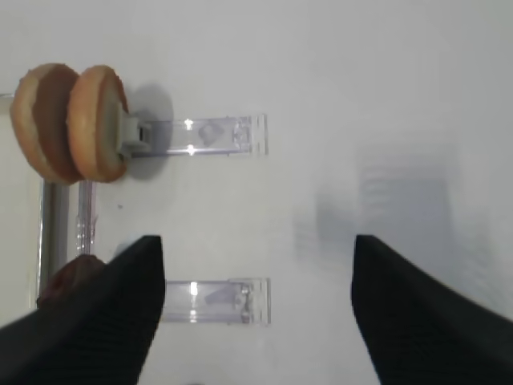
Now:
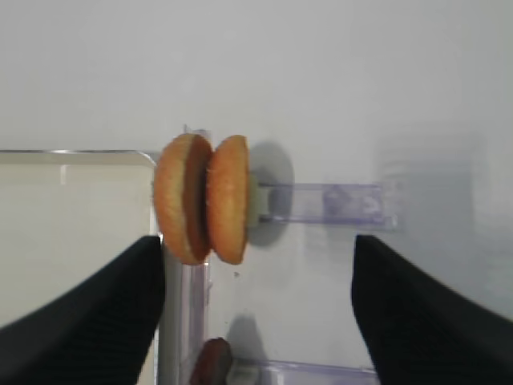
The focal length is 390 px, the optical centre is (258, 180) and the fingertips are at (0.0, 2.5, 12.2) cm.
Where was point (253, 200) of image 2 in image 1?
[119, 123]
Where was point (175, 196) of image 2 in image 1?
[27, 106]
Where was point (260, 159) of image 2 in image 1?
[143, 101]
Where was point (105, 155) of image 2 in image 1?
out of view
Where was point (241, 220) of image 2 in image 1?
[93, 132]
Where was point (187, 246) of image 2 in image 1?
[42, 157]
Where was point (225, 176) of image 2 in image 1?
[79, 92]
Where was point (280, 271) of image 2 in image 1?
[160, 200]
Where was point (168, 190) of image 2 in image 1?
[21, 101]
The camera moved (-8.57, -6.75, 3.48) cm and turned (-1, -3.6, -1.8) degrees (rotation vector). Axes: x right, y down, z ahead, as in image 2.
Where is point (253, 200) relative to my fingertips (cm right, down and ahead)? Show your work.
Same point in image 1: (119, 123)
Lens distortion: small
With the camera's turn undone = (119, 123) rotated by (1, 3.6, 1.8) degrees = (148, 113)
Shift in x = 148 − 253 = -105 px
Pixels from centre = 148 − 258 = -110 px
Depth = (focal length × move right − pixels from centre × move ahead) / shift = (390 × (-8.57) − (-110) × 3.48) / (-105) = (-3342.3 − (-382.8)) / (-105) = -2959.5 / (-105) = 28.2 cm
Right of the camera = (x − centre x) × depth / focal length = (253 − 258) × 28.2 / 390 = -0.4 cm
Down from the camera = (y − centre y) × depth / focal length = (200 − 180) × 28.2 / 390 = 1.4 cm
From the fingertips = (right, down, depth) − fingertips = (-0.4, 1.4, 28.2) − (0.0, 2.5, 12.2) = (-0.4, -1.1, 16.0) cm
Between the fingers? no
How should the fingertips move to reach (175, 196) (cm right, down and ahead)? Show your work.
Same point in image 1: (27, 106)
Lens distortion: small
With the camera's turn undone = (27, 106) rotated by (1, 3.6, 1.8) degrees = (61, 95)
Shift in x = 61 − 175 = -114 px
Pixels from centre = 61 − 258 = -197 px
Depth = (focal length × move right − pixels from centre × move ahead) / shift = (390 × (-8.57) − (-197) × 3.48) / (-114) = (-3342.3 − (-685.56)) / (-114) = -2656.74 / (-114) = 23.3 cm
Right of the camera = (x − centre x) × depth / focal length = (175 − 258) × 23.3 / 390 = -5.0 cm
Down from the camera = (y − centre y) × depth / focal length = (196 − 180) × 23.3 / 390 = 1.0 cm
From the fingertips = (right, down, depth) − fingertips = (-5.0, 1.0, 23.3) − (0.0, 2.5, 12.2) = (-5.0, -1.5, 11.1) cm
Between the fingers? no
